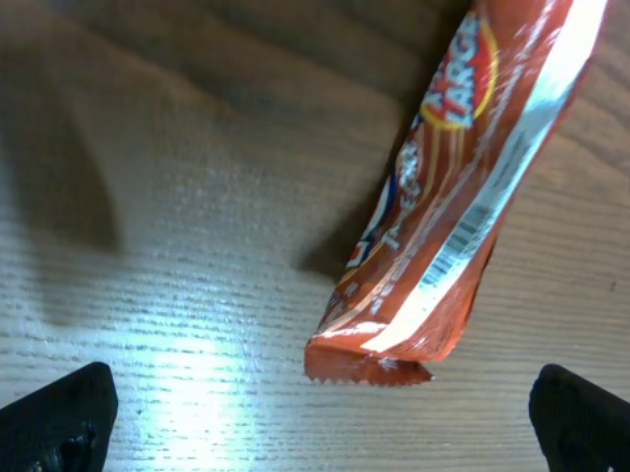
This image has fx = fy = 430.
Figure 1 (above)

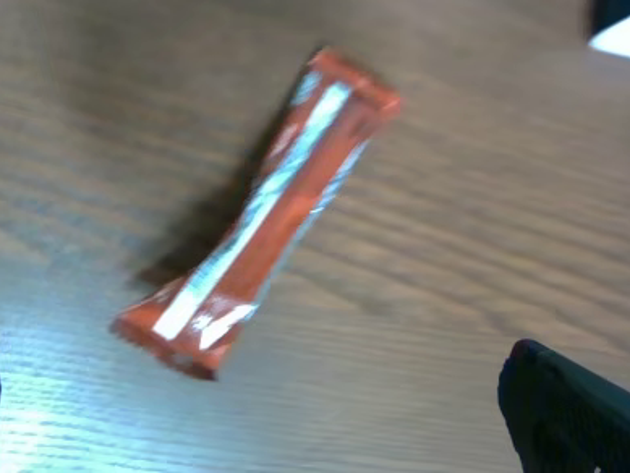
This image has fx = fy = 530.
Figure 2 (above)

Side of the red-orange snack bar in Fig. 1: right.
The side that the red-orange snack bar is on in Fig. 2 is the left.
